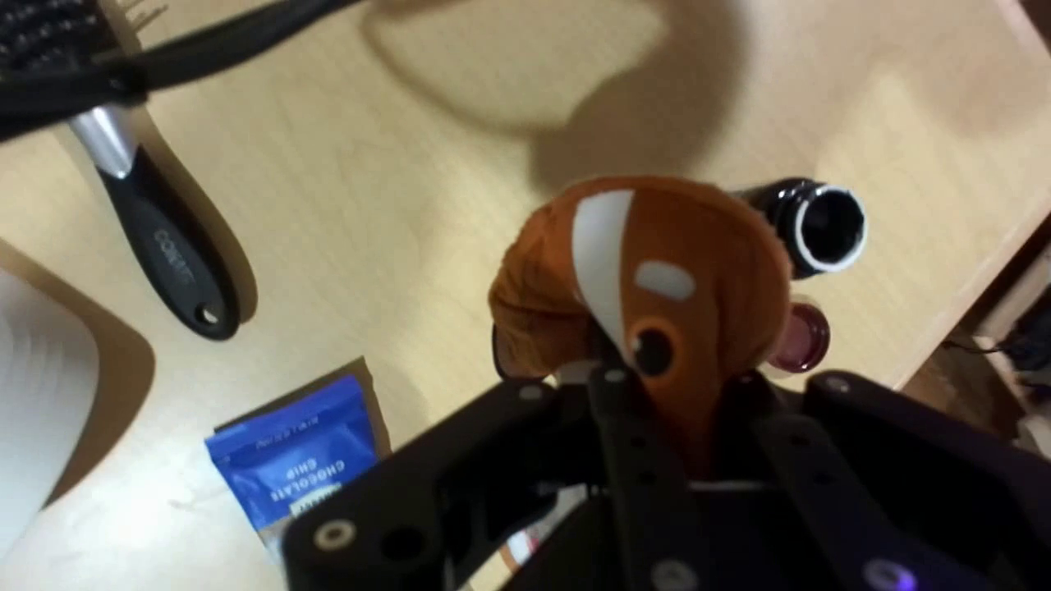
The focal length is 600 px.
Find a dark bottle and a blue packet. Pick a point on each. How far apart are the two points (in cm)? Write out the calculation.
Dark bottle: at (811, 210), depth ≈ 27.3 cm
Blue packet: at (297, 450), depth ≈ 27.7 cm
Gap across the image ≈ 25.9 cm
Depth gap = 27.7 - 27.3 = 0.4 cm
Total distance = √(gap across the image² + depth gap²) = √(25.9² + 0.4²) = 25.9 cm
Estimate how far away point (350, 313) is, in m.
0.295
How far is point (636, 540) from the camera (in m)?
0.074
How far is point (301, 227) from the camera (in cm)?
28.7
